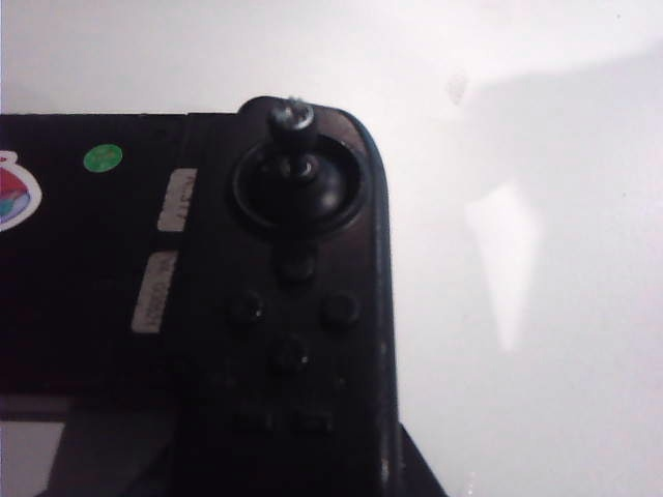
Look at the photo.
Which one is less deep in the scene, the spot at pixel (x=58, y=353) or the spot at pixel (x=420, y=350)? the spot at pixel (x=58, y=353)
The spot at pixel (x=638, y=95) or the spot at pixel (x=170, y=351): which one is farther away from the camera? the spot at pixel (x=638, y=95)
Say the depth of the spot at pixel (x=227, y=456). 7.6 cm
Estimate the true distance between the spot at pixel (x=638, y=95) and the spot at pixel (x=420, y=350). 13.1 cm
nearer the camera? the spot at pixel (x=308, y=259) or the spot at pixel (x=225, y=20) the spot at pixel (x=308, y=259)
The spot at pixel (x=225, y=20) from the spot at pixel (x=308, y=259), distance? 15.4 cm
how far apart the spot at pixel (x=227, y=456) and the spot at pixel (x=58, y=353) 4.6 cm
